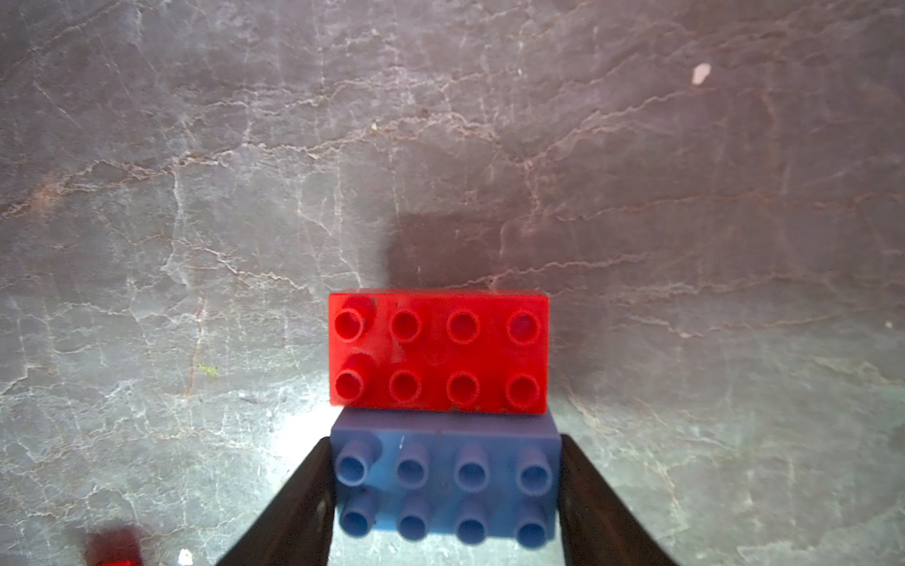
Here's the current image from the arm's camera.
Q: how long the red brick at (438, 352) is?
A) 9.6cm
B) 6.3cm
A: B)
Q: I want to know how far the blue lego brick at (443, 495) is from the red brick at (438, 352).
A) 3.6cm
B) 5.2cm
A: A)
